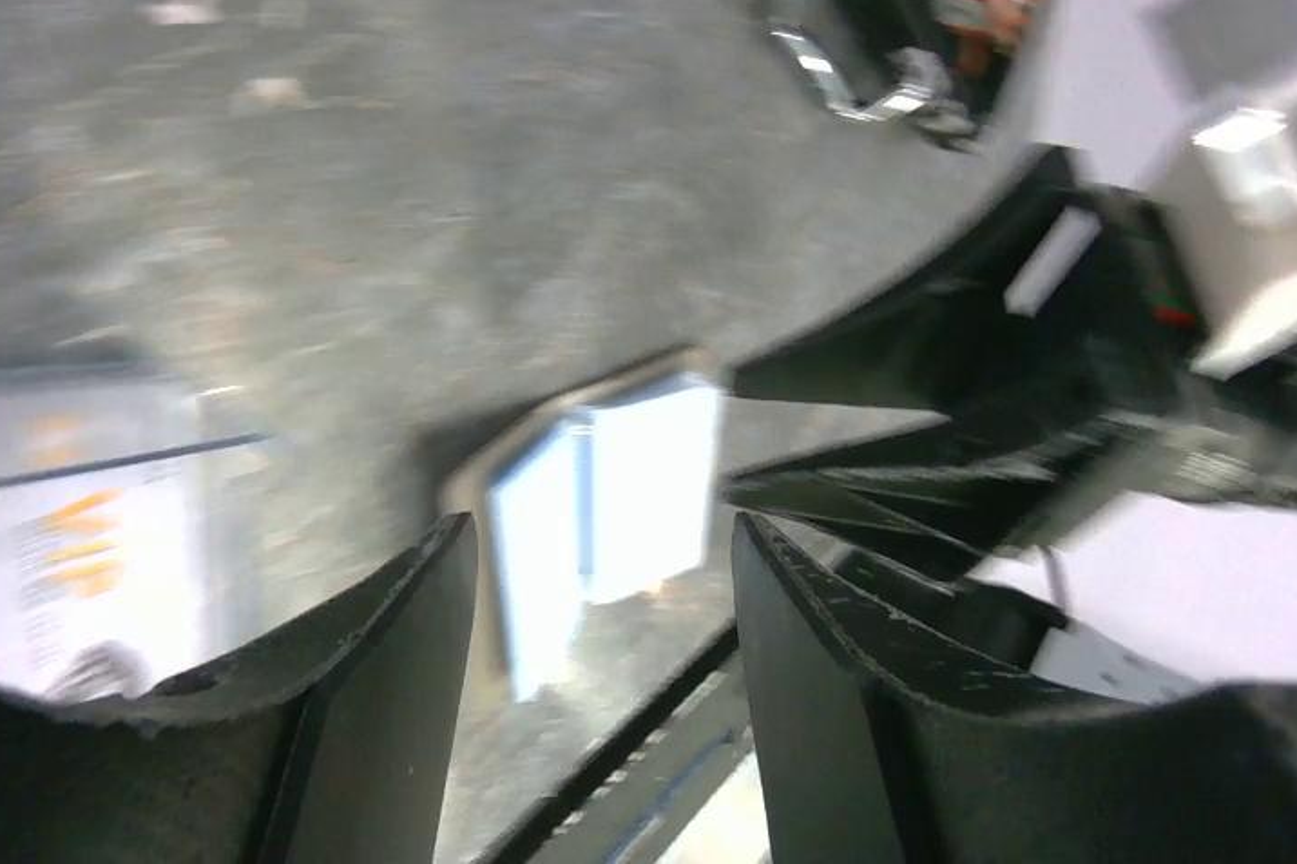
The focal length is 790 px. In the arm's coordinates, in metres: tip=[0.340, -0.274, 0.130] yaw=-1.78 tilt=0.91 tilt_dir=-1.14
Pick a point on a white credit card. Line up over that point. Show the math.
White credit card: pixel (44, 573)
Where the gripper would land: (308, 387)
Gap right in the image ≈ -0.073 m
Gap up in the image ≈ -0.029 m
Image right, in the arm's axes = (cos(yaw), sin(yaw)) = (cos(-1.78), sin(-1.78)) = (-0.208, -0.978)
Image up, in the arm's axes = (-sin(yaw), cos(yaw)) = (0.978, -0.208)
Move = gap right · image right + gap up · image up = -0.073 · (-0.208, -0.978) + (-0.029) · (0.978, -0.208) = (-0.013, 0.077) m
Goal = tip + move = (0.340, -0.274) + (-0.013, 0.077) = (0.327, -0.197) m
Length of the move = √((-0.013)² + 0.077²) = 0.078 m
Lined up already (within 0.02 m)? 0.078 ≥ 0.02, so no
